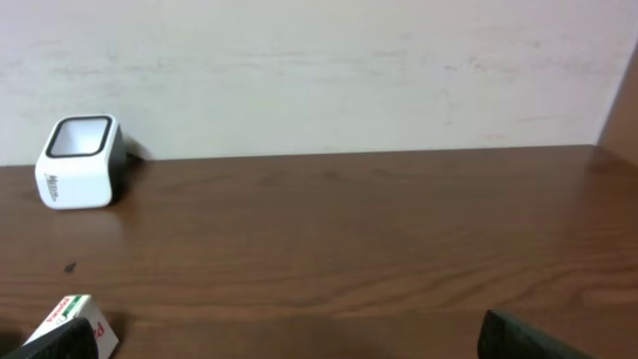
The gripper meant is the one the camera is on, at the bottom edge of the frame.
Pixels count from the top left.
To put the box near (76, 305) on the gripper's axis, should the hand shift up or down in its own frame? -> down
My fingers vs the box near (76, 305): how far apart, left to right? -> 6 in left
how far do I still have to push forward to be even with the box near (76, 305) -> about 5 in
